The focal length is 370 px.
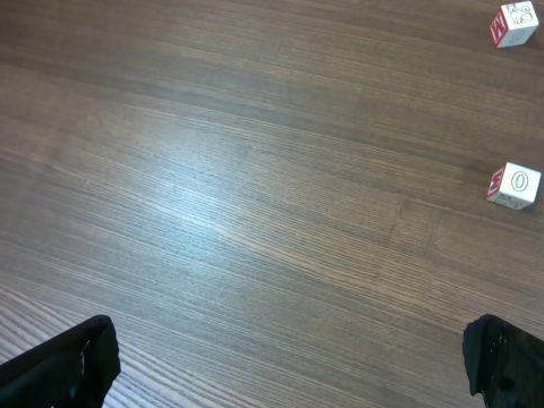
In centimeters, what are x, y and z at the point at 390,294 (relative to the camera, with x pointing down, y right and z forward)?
(8.3, 11.0, 33.3)

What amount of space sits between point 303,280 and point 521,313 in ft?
0.66

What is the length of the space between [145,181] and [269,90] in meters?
0.17

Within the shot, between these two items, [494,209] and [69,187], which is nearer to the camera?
[494,209]

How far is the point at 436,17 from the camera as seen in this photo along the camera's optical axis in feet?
1.35

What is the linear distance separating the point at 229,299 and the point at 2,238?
0.25 metres

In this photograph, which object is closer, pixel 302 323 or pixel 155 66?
pixel 302 323

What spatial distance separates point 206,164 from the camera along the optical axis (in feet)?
1.29

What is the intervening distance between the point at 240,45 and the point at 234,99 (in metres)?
0.07

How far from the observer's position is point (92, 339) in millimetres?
88

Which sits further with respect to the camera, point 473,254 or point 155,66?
point 155,66

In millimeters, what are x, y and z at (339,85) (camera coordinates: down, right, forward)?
(-130, 75, 401)

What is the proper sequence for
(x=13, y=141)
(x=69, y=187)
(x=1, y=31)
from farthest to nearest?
(x=1, y=31)
(x=13, y=141)
(x=69, y=187)

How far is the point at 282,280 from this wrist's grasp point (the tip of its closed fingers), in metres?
0.26

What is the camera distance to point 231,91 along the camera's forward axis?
0.41 m

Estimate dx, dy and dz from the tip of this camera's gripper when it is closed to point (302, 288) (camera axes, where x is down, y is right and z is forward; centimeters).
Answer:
(4.5, 2.3, 25.0)

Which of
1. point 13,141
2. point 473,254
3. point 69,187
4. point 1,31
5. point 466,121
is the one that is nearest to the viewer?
point 473,254

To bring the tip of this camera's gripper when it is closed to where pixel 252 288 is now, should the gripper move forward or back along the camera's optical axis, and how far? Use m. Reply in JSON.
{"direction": "forward", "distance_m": 0.256}

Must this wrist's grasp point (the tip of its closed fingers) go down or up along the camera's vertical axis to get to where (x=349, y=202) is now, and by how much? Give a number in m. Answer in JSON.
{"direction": "up", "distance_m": 0.036}

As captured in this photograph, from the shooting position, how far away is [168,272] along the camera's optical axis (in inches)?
14.38

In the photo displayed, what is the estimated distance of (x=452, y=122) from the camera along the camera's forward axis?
0.37 m

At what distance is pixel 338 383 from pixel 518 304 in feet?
0.58

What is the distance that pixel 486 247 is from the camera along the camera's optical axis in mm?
333

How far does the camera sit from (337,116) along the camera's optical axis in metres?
0.39

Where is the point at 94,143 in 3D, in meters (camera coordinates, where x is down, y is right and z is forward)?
(-0.067, -0.194, 0.417)

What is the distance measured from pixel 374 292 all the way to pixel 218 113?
0.25 m

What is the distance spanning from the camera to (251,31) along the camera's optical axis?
436 millimetres
